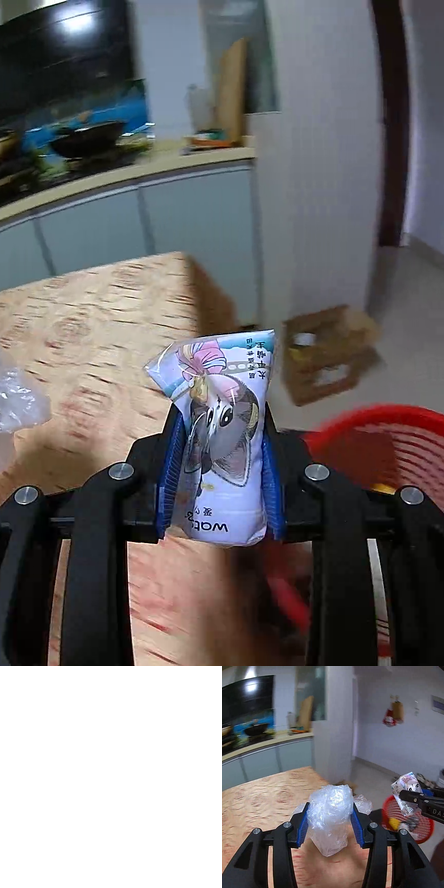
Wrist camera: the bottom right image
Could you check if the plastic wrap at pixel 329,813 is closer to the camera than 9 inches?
yes
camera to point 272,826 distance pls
Approximately 8.1 inches.
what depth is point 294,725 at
I'd estimate 48.5 inches.
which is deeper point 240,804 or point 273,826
That would be point 240,804.
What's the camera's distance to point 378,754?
About 77.4 inches.
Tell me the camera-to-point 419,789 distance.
The camera is 5.8 inches from point 419,789.
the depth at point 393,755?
Close to 67.4 inches.
